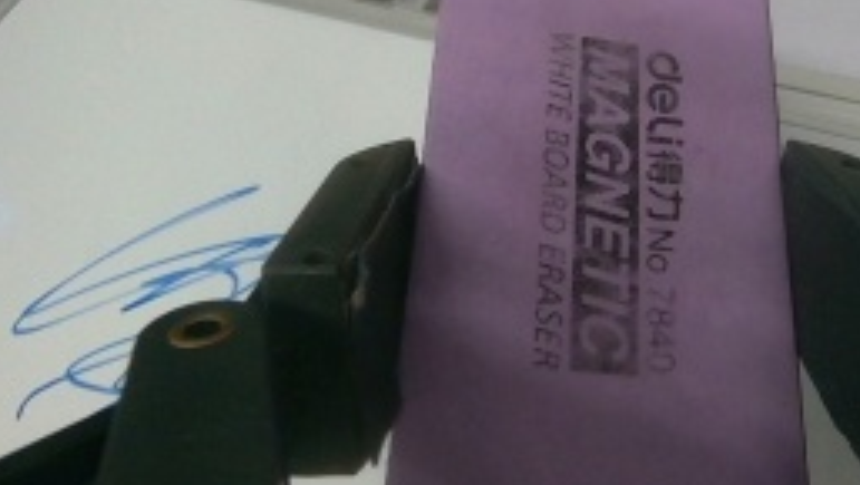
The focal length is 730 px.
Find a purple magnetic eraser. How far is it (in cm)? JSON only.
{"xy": [597, 439], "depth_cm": 8.0}
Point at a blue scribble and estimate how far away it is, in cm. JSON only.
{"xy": [105, 285], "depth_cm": 23.6}
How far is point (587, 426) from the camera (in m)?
0.08
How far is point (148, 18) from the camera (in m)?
0.30
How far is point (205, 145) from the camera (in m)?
0.26
